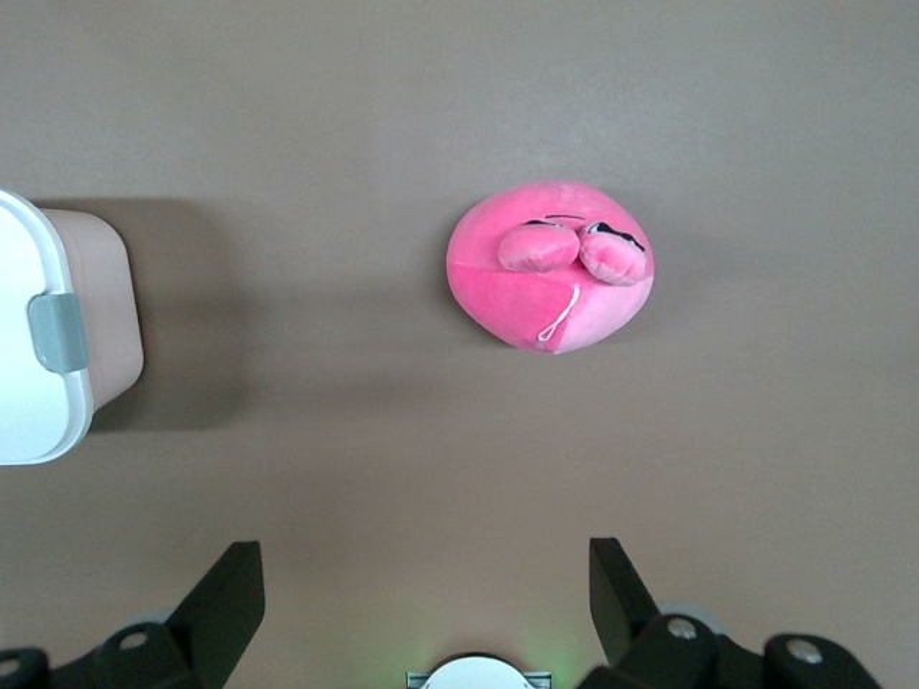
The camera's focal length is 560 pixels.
Does a 10 centimetres opening suffice to grasp the hot-pink plush toy across its width? Yes or no? -> no
Let me know the depth of the hot-pink plush toy. (Unit: cm) -> about 40.0 centimetres
